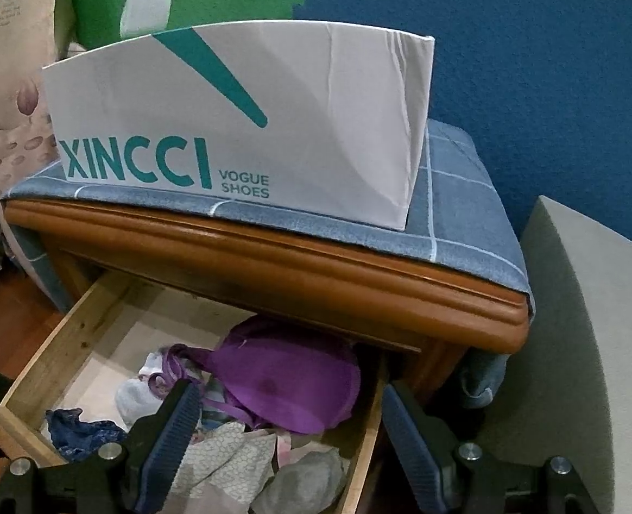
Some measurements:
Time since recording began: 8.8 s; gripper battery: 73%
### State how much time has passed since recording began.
8.8 s have passed since recording began.

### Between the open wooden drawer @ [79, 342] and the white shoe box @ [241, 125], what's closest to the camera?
white shoe box

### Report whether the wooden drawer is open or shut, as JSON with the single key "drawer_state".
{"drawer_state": "open"}

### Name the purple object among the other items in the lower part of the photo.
A purple fabric item with straps

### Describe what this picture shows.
A gripper reaches toward an open wooden drawer holding assorted clothes, beneath a tabletop with a blue checked cloth and a white XINCCI shoe box on it.

